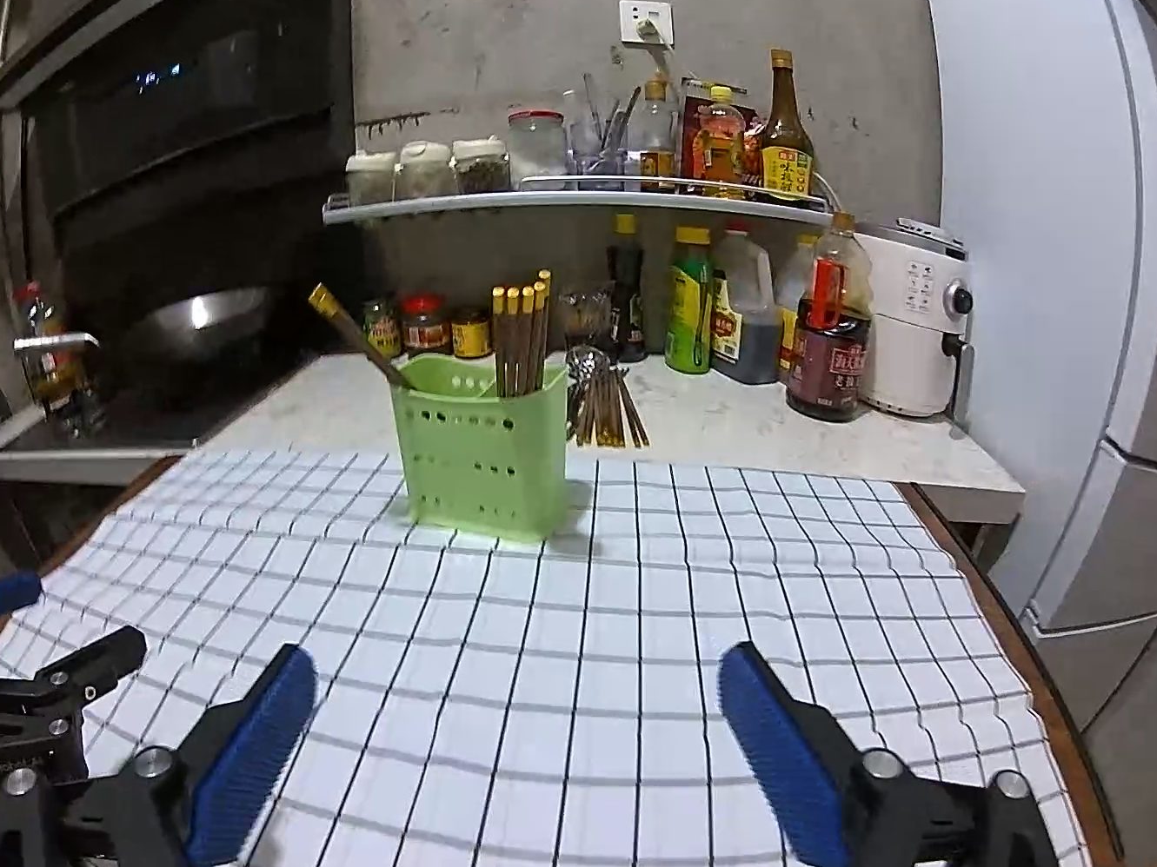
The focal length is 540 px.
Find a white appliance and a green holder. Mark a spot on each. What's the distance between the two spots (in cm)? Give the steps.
White appliance: at (915, 355), depth ≈ 61.4 cm
Green holder: at (481, 457), depth ≈ 42.9 cm
Gap in the image plane ≈ 65.4 cm
Depth gap = 61.4 − 42.9 = 18.5 cm
Straight-line distance = √(gap in the image plane² + depth gap²) = √(65.4² + 18.5²) = 68.0 cm
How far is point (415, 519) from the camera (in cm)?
49.0
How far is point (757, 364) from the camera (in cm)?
77.5
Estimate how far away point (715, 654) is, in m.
0.335
